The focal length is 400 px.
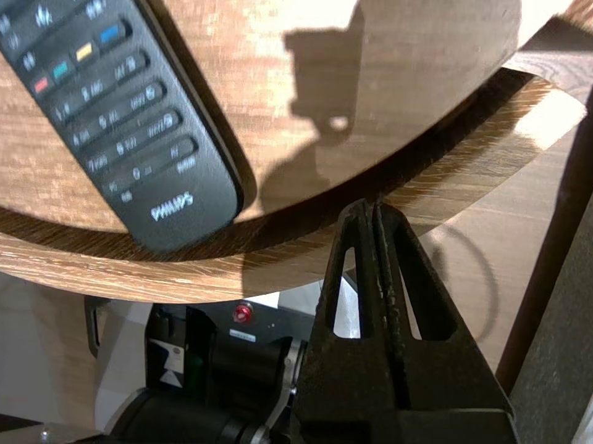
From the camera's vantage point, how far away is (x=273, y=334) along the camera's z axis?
1.968ft

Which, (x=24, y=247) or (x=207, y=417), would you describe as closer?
(x=24, y=247)

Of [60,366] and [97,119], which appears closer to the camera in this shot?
[97,119]

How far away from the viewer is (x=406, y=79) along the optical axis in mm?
112

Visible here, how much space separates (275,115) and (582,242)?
1.816 ft

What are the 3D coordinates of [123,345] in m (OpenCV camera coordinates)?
(-0.297, 0.213, 0.704)

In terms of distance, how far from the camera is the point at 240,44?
120 millimetres

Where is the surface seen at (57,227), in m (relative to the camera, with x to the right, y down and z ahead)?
(-0.099, 0.002, 0.170)

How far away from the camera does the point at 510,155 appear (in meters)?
0.113

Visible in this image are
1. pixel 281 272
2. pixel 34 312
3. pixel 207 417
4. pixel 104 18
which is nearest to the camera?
pixel 104 18

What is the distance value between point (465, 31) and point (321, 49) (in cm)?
4.0

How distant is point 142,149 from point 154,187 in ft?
0.039

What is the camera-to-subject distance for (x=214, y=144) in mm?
119

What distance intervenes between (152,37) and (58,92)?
35mm

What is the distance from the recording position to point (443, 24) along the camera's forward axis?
10.4 centimetres

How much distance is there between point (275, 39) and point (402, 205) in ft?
0.208

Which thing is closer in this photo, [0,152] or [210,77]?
[210,77]

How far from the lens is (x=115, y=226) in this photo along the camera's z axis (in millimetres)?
162

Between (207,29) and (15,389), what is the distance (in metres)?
1.367

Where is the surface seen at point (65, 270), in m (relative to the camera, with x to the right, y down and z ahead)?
(-0.096, 0.020, 0.171)

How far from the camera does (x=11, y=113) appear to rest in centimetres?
15.8

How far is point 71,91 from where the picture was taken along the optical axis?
0.121 meters

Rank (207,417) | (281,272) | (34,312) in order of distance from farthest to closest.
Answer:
(34,312), (207,417), (281,272)
